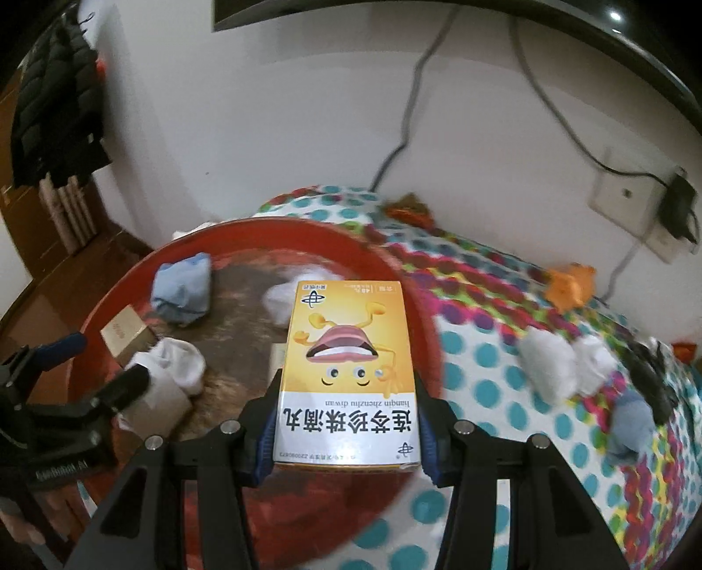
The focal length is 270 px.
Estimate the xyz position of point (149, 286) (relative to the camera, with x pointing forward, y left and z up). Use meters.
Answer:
(0.249, 0.226, 0.018)

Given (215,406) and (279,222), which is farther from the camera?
(279,222)

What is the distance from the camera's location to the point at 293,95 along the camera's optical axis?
0.322 meters

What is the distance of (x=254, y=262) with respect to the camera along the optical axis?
11.42 inches

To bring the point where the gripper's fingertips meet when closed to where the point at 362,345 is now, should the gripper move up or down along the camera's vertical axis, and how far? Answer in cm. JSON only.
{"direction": "up", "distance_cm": 2.0}

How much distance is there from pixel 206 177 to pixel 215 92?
23.2 cm

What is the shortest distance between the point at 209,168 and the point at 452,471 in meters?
0.698

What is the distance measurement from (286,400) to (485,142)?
331 mm

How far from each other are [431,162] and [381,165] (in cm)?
7.3

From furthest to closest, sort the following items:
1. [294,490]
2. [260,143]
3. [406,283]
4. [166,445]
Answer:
[260,143] → [406,283] → [294,490] → [166,445]

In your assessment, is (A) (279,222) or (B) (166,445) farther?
(A) (279,222)

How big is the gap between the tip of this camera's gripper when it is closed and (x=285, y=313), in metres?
0.096

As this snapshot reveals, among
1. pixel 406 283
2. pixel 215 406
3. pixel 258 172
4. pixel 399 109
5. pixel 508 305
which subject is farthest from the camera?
pixel 258 172

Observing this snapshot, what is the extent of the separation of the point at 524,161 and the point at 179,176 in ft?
2.719

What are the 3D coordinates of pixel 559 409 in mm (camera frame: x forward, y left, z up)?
(167, -187, -94)

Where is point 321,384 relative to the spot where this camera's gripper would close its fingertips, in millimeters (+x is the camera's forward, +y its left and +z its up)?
(-34, 10, 6)

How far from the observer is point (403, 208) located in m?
0.347

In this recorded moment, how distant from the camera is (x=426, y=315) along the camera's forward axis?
0.190 meters

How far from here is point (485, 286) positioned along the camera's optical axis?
27.1 centimetres

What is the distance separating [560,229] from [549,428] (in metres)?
0.242

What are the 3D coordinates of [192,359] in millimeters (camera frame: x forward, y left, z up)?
(178, 117, -43)

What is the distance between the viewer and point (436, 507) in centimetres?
12.9

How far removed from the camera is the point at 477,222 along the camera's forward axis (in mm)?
321

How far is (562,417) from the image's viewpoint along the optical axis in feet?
0.531

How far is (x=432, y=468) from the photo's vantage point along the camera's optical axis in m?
0.067

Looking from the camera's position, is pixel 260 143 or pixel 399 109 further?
pixel 260 143

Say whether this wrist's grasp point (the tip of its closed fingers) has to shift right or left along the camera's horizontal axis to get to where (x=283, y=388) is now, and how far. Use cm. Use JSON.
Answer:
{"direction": "left", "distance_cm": 2.5}
